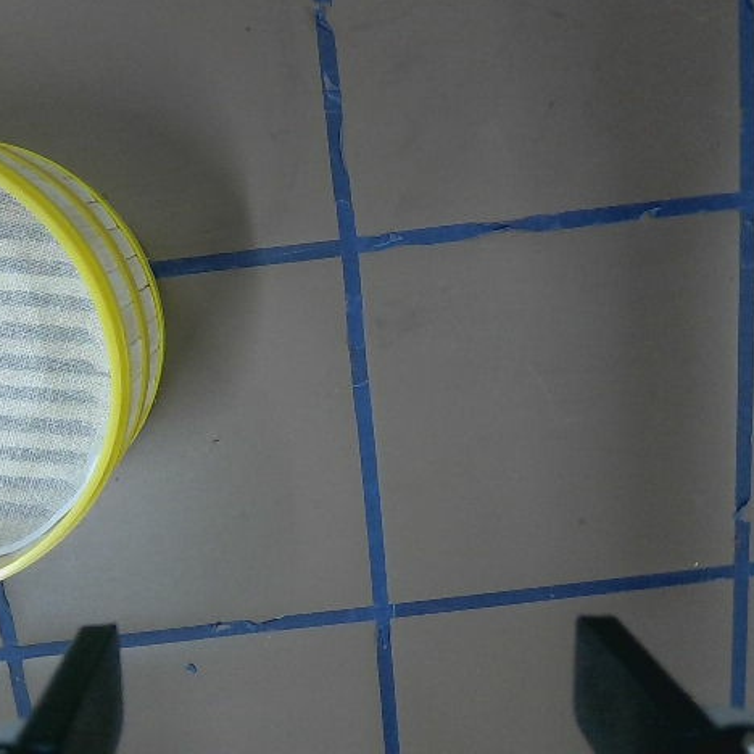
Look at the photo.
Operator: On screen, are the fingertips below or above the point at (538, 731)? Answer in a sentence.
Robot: In the picture, the fingertips are above the point at (538, 731).
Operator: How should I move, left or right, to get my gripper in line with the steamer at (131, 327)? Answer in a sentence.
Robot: To bring the tool in line with the steamer at (131, 327), nudge it left.
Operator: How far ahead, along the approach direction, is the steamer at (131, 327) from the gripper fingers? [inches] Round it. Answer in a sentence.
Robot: Along the gripper's pointing direction, the steamer at (131, 327) lies ahead of the fingertips by 8 in.
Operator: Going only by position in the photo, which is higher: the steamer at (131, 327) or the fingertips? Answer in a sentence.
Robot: The steamer at (131, 327) is higher in the photo.
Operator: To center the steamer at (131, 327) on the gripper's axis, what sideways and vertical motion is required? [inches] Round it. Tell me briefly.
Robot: Shift 3 in left and 2 in up.
